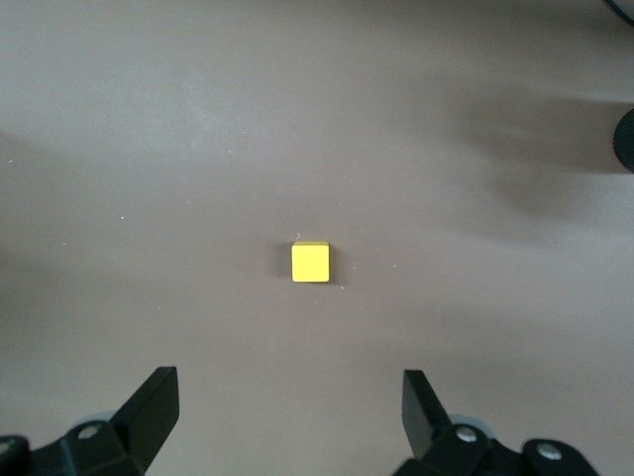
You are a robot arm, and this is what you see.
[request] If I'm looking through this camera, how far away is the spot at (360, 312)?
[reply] About 57.2 centimeters
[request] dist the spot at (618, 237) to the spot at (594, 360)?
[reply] About 18.5 centimeters
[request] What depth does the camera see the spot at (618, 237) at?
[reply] About 54.5 centimeters
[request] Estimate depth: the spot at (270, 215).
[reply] About 56.1 centimeters
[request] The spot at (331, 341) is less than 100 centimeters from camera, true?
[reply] Yes
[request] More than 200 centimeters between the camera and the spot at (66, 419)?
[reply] No
